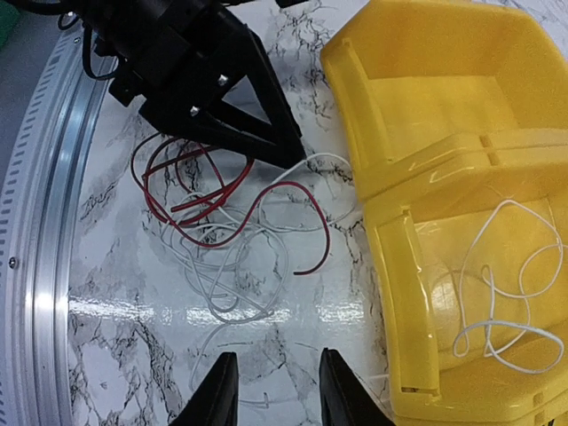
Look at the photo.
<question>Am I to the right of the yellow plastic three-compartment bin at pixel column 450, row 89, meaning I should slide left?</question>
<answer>No</answer>
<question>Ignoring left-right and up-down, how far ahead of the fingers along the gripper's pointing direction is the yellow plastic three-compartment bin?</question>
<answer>176 mm</answer>
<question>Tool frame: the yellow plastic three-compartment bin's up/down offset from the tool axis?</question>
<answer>Up by 85 mm</answer>
